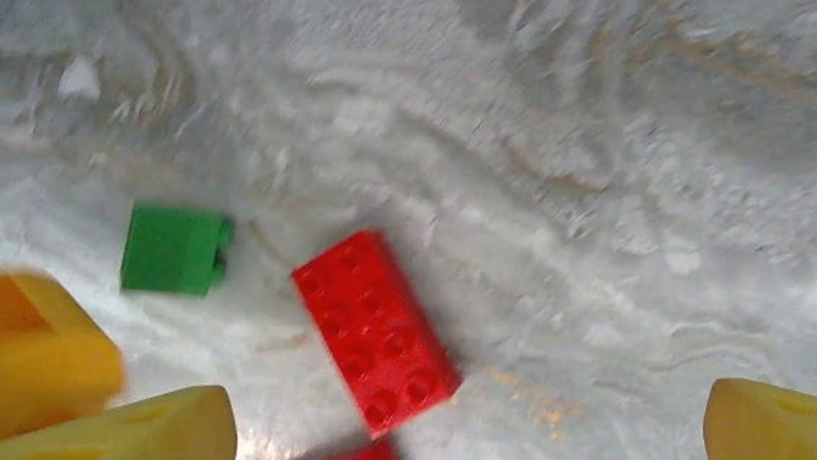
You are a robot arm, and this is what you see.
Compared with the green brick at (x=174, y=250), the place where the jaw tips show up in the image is lower.
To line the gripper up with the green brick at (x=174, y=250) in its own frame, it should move 10.6 cm to the left and 3.2 cm down.
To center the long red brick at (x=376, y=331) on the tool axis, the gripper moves 3.0 cm to the left and 5.0 cm down.
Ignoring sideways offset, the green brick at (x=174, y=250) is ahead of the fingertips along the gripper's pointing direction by 10.6 cm.
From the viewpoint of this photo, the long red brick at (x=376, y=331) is 18.9 cm away.
